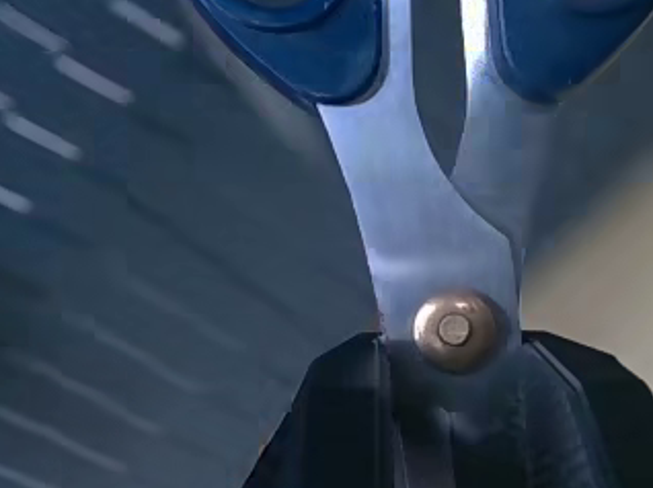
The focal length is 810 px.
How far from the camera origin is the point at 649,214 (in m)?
0.313

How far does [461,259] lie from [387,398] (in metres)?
0.018

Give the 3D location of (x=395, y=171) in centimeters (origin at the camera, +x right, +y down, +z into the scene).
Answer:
(0.8, -0.8, 8.8)

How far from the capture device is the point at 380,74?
8.7 centimetres

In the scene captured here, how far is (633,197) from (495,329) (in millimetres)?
257

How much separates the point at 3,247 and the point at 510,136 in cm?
22.3

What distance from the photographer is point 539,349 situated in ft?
0.292

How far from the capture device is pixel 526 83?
86mm

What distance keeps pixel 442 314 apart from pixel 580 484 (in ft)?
0.085

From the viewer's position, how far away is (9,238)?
10.70 inches

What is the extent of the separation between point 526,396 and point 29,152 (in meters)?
0.208

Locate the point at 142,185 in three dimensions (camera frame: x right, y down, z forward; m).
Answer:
(-0.060, -0.019, 0.274)

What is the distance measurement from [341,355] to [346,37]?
0.113 feet

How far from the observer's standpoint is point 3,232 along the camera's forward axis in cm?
27.0

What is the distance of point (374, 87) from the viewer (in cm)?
8.8

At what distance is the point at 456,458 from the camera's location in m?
0.093

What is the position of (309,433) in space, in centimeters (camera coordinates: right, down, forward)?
(-0.2, 1.8, 7.5)

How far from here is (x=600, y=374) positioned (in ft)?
0.262
